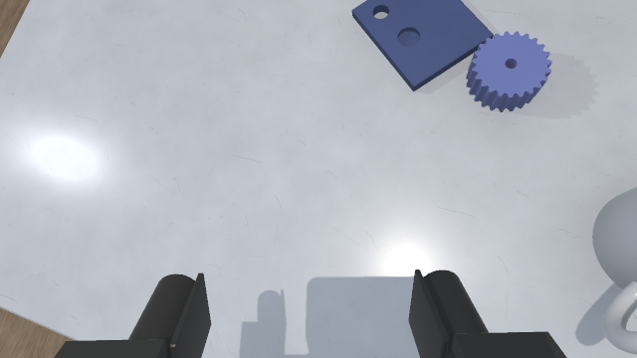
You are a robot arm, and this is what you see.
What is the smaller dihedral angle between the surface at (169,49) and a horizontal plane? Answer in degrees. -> 0 deg
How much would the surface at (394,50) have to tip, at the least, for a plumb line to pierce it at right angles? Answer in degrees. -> 0 deg
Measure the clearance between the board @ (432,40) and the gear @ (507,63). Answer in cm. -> 0.5 centimeters
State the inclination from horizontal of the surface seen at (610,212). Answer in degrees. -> 88 deg
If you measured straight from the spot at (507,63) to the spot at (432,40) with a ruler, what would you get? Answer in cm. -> 5.6 centimeters
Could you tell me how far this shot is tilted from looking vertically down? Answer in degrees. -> 18 deg
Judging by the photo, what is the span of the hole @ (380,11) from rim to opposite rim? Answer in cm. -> 1.3 centimeters
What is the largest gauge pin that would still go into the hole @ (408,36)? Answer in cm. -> 1.7 centimeters
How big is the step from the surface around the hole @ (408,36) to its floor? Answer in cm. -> 0.5 centimeters
